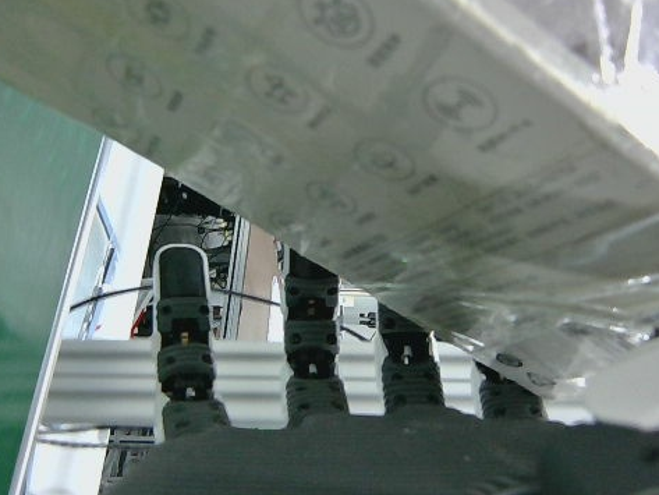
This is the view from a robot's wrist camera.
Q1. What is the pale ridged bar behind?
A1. The black robot fingers

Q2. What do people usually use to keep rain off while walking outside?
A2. An umbrella

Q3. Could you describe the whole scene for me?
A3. Several black segmented robot fingers rise from the bottom of the view, close to a whitish printed item covered in crinkly clear plastic. A green surface fills the left side. Behind the fingers are a pale ridged bar, loose cables and what looks like a cluttered equipment area.

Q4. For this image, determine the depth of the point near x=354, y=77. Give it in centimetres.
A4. ~8.8 centimetres.

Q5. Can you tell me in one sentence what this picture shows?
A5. A dark, jointed robotic hand reaches up beside a pale package with printed symbols and a shiny clear wrapping, with cables and equipment in the background.

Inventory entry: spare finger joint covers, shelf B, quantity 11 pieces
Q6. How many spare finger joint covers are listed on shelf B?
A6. 11 pieces

